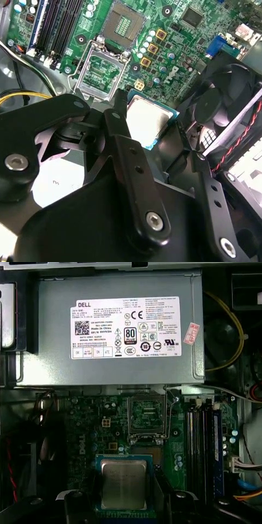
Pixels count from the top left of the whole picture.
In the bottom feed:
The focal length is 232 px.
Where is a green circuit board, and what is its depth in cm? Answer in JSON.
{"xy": [100, 431], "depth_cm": 30.1}
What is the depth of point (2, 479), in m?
0.151
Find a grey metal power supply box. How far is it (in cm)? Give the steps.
Position in the image: (111, 325)
Edge pixels: (39, 329), (202, 326)
Size in the image = √((202 − 39)² + (329 − 326)²) = 163 px
Real size ≈ 11.5 cm
Distance from the camera = focal length × real size ÷ size in the image = 232 × 11.5 ÷ 163 = 16.4 cm
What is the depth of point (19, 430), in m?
0.180
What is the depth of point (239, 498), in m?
0.259
